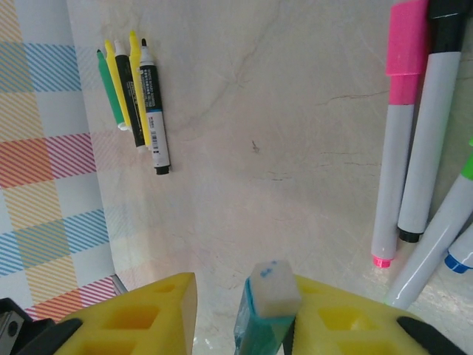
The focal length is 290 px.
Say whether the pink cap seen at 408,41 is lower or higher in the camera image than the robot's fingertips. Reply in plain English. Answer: The pink cap seen at 408,41 is higher in the camera image.
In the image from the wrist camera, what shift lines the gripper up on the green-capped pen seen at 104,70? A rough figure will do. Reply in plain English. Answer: I'd say 170 mm to the left and 33 mm up.
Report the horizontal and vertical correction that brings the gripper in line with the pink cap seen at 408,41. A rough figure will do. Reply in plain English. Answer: Shift it 61 mm to the right and 71 mm up.
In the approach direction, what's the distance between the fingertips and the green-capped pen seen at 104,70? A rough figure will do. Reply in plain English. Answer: Looks like 329 mm.
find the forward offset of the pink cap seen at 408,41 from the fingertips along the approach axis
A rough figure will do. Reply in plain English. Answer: 46 mm along the approach axis.
